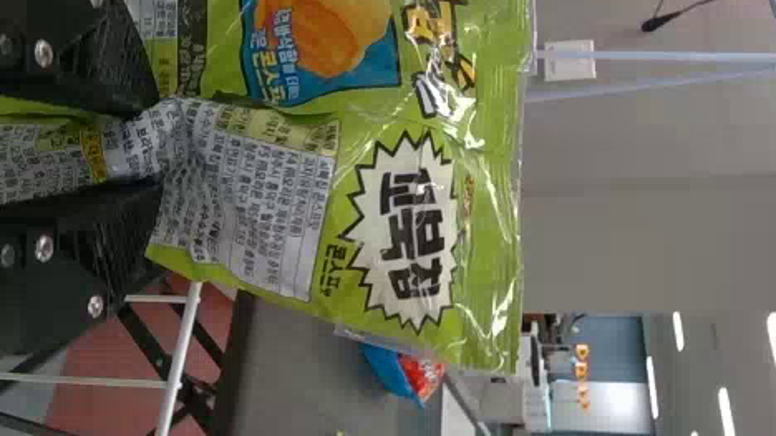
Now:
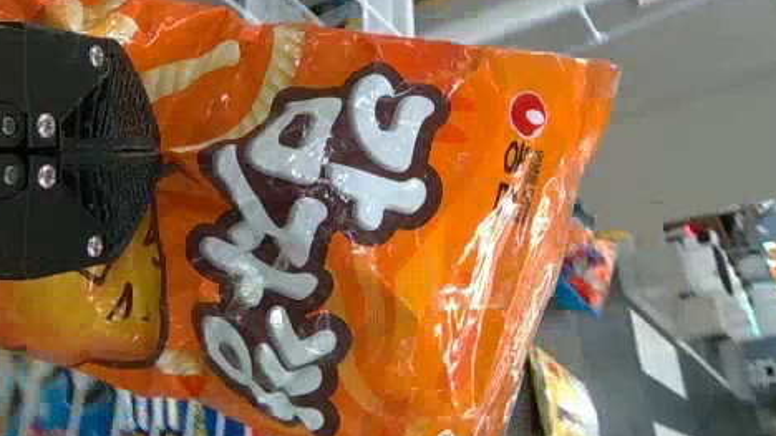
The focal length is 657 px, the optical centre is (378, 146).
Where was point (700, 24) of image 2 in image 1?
[602, 115]
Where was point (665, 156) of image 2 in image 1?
[530, 244]
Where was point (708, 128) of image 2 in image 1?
[581, 226]
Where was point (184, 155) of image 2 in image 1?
moved
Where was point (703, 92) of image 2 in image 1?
[589, 187]
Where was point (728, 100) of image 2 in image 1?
[609, 202]
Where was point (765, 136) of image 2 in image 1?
[631, 248]
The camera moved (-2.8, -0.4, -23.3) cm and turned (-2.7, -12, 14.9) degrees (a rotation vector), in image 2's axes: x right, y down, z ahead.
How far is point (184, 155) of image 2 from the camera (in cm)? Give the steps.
Match in image 1: it moved, so can't triangulate
Depth ≈ 16.6 cm
